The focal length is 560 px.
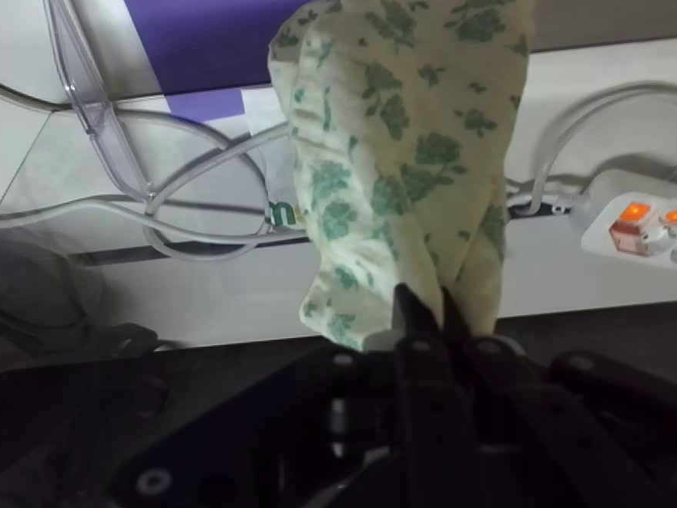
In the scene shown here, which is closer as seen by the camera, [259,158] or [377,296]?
[377,296]

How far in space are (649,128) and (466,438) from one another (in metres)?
0.52

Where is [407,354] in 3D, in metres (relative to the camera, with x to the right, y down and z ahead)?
(0.015, 0.022, 0.125)

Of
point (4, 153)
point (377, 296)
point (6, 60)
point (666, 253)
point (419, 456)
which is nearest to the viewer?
point (419, 456)

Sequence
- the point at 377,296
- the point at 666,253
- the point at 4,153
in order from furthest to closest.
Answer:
the point at 666,253 → the point at 4,153 → the point at 377,296

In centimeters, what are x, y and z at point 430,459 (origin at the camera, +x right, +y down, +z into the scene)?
(1.4, 3.1, 8.4)

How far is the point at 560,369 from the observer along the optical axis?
124 mm

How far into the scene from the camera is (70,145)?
49.1 centimetres

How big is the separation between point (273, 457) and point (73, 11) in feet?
1.42

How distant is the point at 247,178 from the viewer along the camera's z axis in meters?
0.53

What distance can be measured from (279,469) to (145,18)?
0.42 meters

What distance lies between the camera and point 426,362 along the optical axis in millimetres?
121

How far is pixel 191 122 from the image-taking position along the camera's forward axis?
0.49 meters

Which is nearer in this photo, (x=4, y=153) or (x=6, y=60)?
(x=6, y=60)

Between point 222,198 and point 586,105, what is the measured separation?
33.9 cm

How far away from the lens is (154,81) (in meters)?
0.47

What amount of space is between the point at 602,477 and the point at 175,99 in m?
0.46

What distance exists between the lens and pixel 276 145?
502 millimetres

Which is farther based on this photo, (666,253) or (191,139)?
(666,253)

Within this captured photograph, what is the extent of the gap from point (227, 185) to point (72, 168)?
0.14 metres

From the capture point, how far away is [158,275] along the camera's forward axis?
0.60 m

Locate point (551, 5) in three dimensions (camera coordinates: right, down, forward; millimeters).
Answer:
(164, -192, 441)

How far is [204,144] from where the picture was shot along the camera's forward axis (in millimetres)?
503
